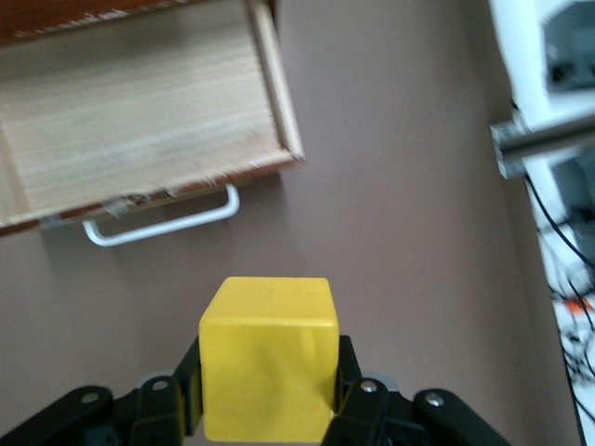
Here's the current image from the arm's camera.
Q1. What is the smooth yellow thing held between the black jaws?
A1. It is a yellow block with slightly rounded edges.

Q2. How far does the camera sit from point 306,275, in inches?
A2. about 21.5 inches

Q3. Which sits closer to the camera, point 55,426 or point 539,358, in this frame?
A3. point 55,426

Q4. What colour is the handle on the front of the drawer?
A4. The drawer's handle is white.

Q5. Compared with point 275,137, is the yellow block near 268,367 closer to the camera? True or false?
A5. true

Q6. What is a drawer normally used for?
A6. A drawer is normally used for storing things and keeping them tidy.

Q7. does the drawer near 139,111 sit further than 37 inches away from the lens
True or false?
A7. false

